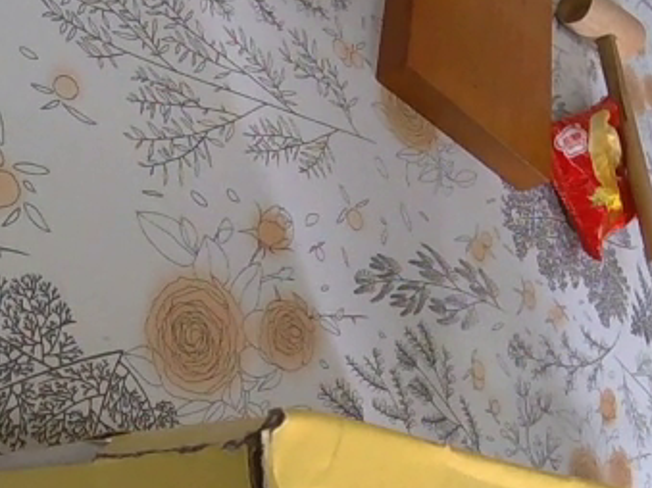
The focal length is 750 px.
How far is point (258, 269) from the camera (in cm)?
27.2
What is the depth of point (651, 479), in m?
0.45
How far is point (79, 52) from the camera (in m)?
0.24
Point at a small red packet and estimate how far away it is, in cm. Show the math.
Pixel: (587, 170)
Endpoints: (582, 113), (601, 256)
Span in pixels = sqrt((601 - 582)^2 + (256 - 113)^2) = 144 px
Actual span: about 8.3 cm
Depth = focal length * actual span / span in pixels = 750 * 8.3 / 144 = 43.2 cm
